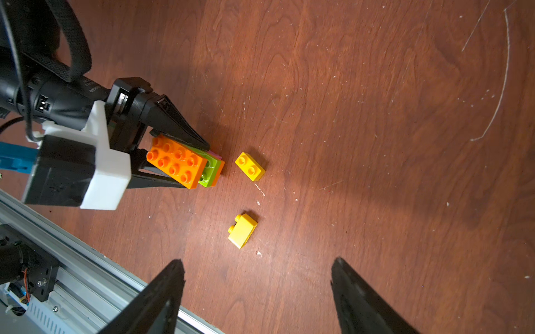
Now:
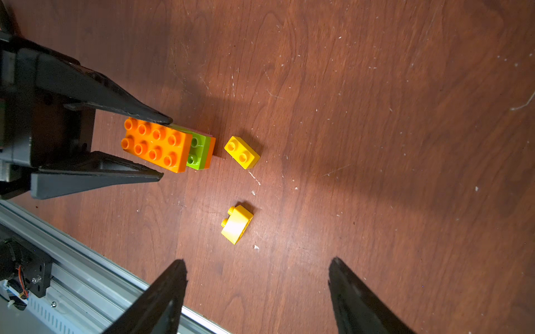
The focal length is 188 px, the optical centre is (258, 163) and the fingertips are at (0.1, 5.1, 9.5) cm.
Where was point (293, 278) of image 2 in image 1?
[292, 283]
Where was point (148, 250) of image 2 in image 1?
[156, 255]
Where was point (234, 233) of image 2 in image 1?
[239, 239]
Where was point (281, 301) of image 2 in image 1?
[280, 305]
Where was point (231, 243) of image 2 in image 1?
[235, 249]
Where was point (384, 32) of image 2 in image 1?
[369, 75]
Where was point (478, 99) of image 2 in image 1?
[445, 131]
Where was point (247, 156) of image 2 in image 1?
[254, 170]
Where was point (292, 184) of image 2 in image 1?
[293, 196]
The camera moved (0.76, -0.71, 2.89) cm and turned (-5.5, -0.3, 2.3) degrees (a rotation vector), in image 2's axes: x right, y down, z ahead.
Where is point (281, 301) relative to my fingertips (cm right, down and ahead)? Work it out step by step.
In image 1: (280, 305)
Lens distortion: small
With the camera's turn undone = (280, 305) rotated by (5.5, 0.3, -2.3) degrees = (285, 278)
Disparity in y = 278 − 301 = -23 px
Pixels from centre = 278 − 163 = 115 px
Depth = (focal length × move down − pixels from centre × move ahead) ÷ disparity = (188 × (-0.71) − 115 × 2.89) ÷ (-23) = (-133.48 − 332.35) ÷ (-23) = -465.83 ÷ (-23) = 20.3 cm
Right of the camera ≈ 2.5 cm
Down from the camera ≈ 13.9 cm
From the fingertips = (right, down, depth) − fingertips = (2.5, 13.9, 20.3) − (0.1, 5.1, 9.5) = (2.4, 8.8, 10.8) cm
Would closing now pinch that exact spot? no
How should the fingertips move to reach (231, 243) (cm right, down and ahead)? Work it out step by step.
In image 1: (235, 249)
Lens distortion: small, but non-square pixels can throw off triangulation
Depth ≈ 21.3 cm
Right of the camera ≈ -3.1 cm
Down from the camera ≈ 8.4 cm
From the fingertips = (right, down, depth) − fingertips = (-3.1, 8.4, 21.3) − (0.1, 5.1, 9.5) = (-3.2, 3.3, 11.8) cm
Would closing now pinch that exact spot? no
